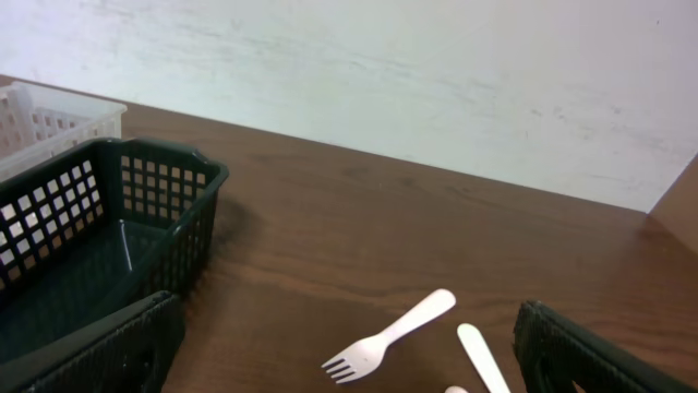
If we only count the gripper's forward direction, how far is the container near (107, 211) from the fingertips? Answer: About 8.9 inches
Is the container near (107, 211) on the left or right of the gripper as seen in the photo? Answer: Left
How far does the hand have to reach forward to get level with the white fork near (357, 360)? Answer: About 4.8 inches
how much to nudge the hand left or right for the white fork near (357, 360) Answer: Right 0.3 inches
